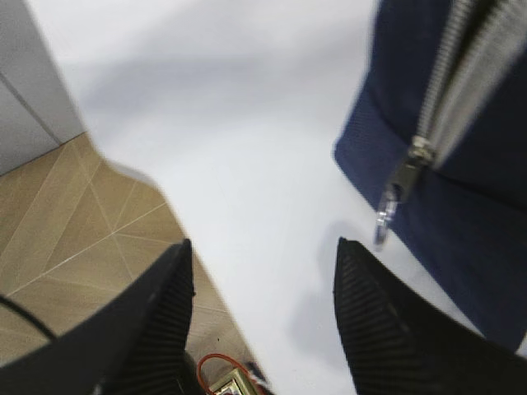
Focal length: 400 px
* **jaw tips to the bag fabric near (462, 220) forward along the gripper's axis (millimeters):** 39
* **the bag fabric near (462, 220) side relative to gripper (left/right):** right
